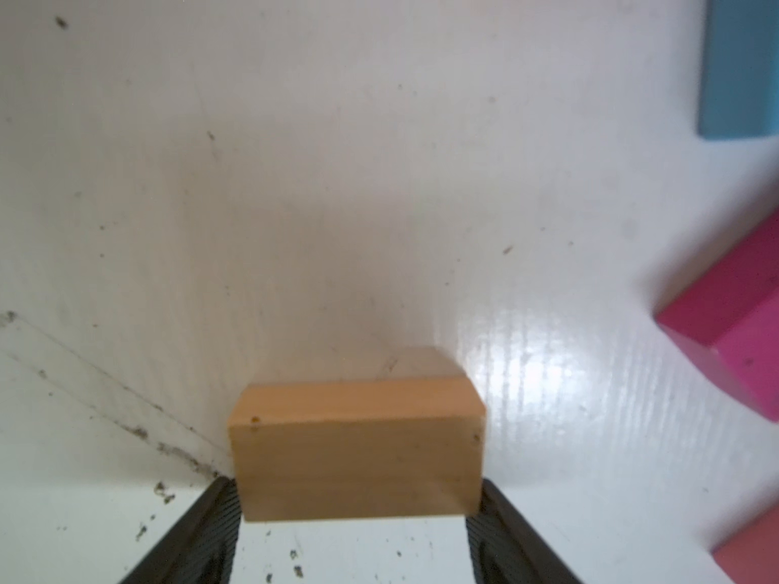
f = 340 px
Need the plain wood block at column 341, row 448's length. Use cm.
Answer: 5.8 centimetres
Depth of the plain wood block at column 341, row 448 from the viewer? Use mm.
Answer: 78 millimetres
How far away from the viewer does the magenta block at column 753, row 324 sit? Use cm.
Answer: 6.7 centimetres
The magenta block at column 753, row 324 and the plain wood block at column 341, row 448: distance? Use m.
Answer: 0.087 metres
